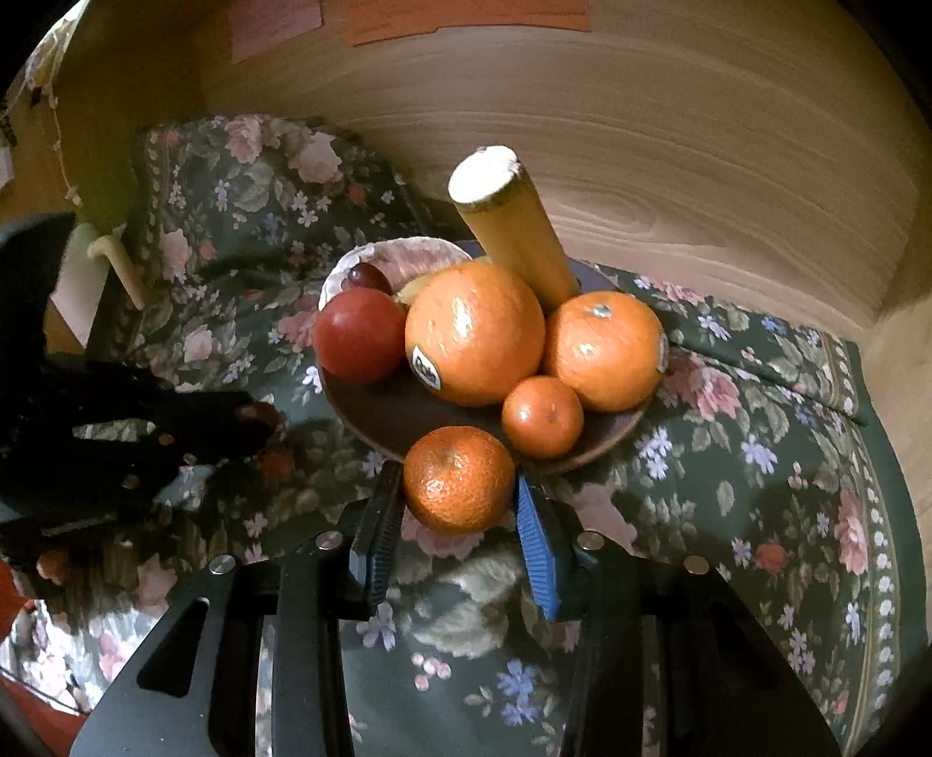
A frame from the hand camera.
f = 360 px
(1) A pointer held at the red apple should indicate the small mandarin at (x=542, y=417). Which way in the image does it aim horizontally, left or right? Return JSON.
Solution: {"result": "right"}
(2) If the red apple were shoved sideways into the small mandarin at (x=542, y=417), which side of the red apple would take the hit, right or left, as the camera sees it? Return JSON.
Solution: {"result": "right"}
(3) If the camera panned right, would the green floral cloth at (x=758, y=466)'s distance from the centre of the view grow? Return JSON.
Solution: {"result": "no"}
